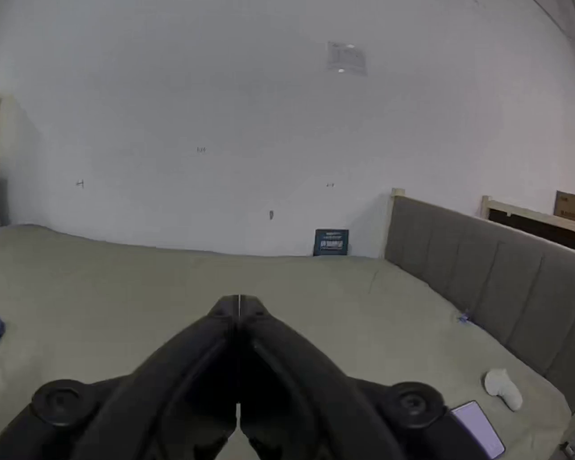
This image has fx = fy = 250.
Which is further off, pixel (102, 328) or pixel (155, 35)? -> Pixel (155, 35).
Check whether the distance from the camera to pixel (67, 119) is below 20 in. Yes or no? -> No.
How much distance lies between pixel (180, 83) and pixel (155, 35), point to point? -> 11.9 in.
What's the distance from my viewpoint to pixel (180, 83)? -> 36.9 in.
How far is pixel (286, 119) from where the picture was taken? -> 42.1 in.
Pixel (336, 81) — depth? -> 41.6 in.
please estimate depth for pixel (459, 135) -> 49.1 in.
